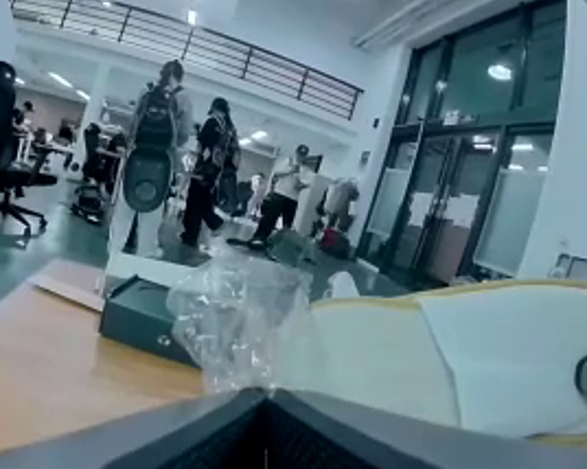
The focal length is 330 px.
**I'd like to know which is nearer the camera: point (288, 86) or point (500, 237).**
point (500, 237)

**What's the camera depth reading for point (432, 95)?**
approx. 5.2 meters

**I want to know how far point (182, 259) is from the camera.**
approx. 2.8 meters

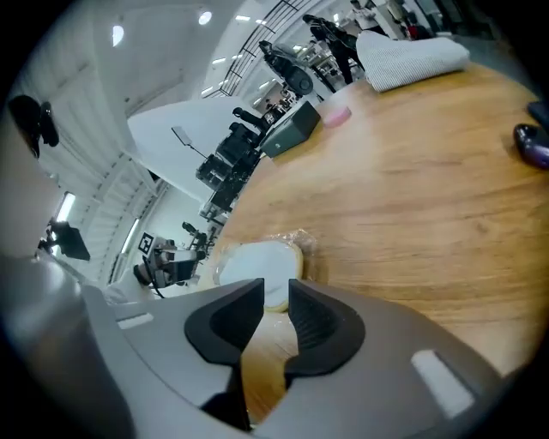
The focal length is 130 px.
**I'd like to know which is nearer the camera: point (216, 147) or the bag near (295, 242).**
the bag near (295, 242)

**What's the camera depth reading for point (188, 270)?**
approx. 0.3 meters

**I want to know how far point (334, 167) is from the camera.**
approx. 0.2 meters

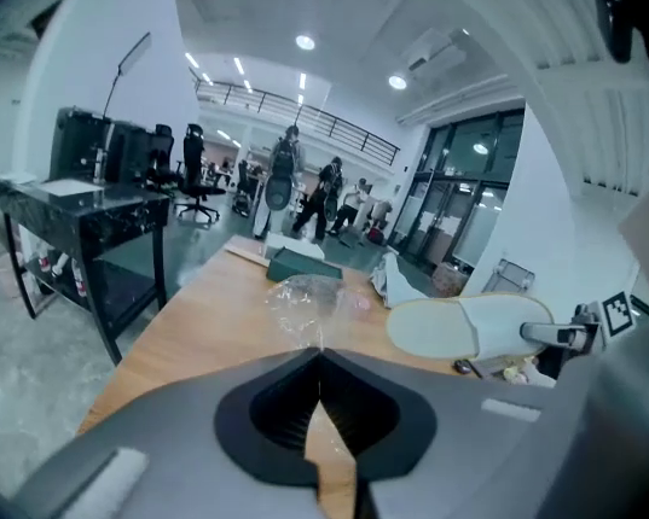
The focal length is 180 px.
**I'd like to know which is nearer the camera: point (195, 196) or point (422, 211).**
point (195, 196)

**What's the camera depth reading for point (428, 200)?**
approx. 4.6 meters

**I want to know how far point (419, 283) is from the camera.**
approx. 3.4 meters

